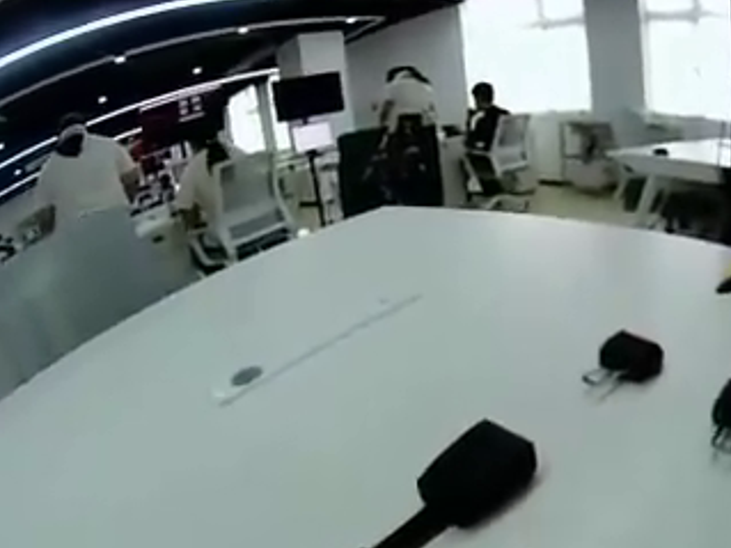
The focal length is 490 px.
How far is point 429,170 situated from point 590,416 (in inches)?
127.99

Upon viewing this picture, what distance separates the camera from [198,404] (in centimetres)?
52.1

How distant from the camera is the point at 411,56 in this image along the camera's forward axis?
5.77 m

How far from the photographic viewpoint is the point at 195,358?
0.65 metres

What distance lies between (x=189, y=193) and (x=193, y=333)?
265.8 centimetres

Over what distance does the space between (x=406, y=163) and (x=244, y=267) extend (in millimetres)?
2387

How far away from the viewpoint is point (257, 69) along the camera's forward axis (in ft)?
21.83

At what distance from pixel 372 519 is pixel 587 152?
4485 mm

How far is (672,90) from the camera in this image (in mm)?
3453

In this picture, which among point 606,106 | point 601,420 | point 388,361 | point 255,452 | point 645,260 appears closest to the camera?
point 601,420

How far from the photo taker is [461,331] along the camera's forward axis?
536 mm

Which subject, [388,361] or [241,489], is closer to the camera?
[241,489]

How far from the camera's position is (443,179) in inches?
153.99

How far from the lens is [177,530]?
1.096ft

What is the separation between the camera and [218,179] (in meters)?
3.01

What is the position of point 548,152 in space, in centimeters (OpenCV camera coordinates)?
(170.0, -125.6, 443.5)

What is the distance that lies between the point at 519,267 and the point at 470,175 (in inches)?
138.59

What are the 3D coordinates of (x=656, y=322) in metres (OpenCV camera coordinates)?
(0.314, 0.041, 0.460)

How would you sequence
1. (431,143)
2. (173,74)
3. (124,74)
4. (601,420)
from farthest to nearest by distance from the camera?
(173,74) → (124,74) → (431,143) → (601,420)

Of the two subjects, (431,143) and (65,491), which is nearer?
(65,491)

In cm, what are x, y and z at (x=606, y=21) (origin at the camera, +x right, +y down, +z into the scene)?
(198.7, -250.1, 371.8)

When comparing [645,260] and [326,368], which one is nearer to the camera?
[326,368]

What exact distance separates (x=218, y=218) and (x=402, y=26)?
414.5 cm
